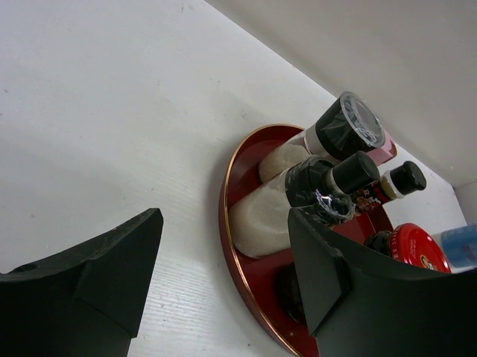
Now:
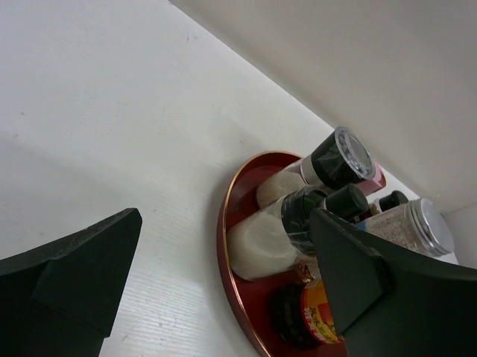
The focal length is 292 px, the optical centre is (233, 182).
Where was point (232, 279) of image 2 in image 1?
[235, 258]
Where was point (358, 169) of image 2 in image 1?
[367, 137]
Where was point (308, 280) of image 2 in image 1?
hidden
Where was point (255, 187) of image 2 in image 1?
[257, 162]
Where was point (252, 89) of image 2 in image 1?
[252, 61]
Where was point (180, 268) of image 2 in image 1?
[181, 247]
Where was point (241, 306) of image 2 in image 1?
[246, 285]
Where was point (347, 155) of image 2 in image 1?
[354, 122]
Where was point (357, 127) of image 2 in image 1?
[364, 98]
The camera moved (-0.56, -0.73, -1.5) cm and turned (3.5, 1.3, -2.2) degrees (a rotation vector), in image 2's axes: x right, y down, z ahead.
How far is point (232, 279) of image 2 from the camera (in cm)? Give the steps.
Match in image 1: (235, 258)
Lens distortion: small
Corrected for the turn = (235, 258) rotated by (-3.5, -1.3, 2.2) degrees = (225, 277)
Shift in x = 225 - 232 = -7 px, too small to triangulate
Depth by eye ~ 26.6 cm
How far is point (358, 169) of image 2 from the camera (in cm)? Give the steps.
Match in image 1: (367, 137)
Lens distortion: small
Corrected for the turn = (367, 137) rotated by (-3.5, -1.3, 2.2) degrees = (359, 160)
Shift in y = 160 - 169 = -9 px, too small to triangulate
Depth by eye ~ 27.8 cm
